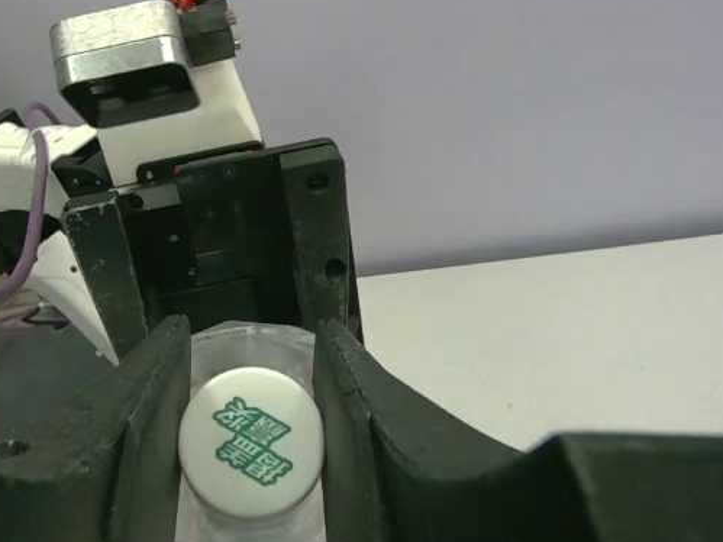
viewer distance to pixel <707, 61> (meters): 0.728
depth gap pixel <260, 92> vs pixel <152, 228> (meters): 0.449
depth at pixel <675, 236> (meters): 0.903
distance between pixel <622, 148> and pixel <707, 61> (meters): 0.121
